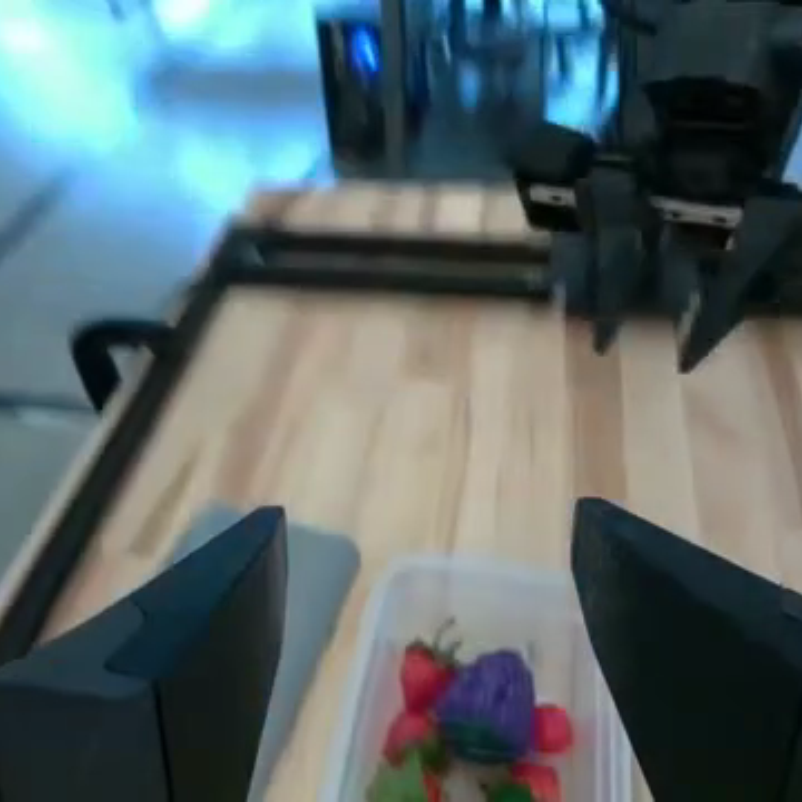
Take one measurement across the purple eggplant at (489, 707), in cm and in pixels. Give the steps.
Actual size ≈ 4.8 cm
Endpoints: (435, 707), (533, 707)
Size in the image = 533 - 435 = 98 px
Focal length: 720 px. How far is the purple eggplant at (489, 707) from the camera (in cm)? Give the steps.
Depth = focal length * actual size / size in the image = 720 * 4.8 / 98 = 35.3 cm
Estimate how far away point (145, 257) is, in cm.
222.7
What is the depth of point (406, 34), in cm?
208.6
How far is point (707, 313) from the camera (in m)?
0.300
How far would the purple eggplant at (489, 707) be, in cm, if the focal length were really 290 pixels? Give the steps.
Depth = focal length * actual size / size in the image = 290 * 4.8 / 98 = 14.2 cm
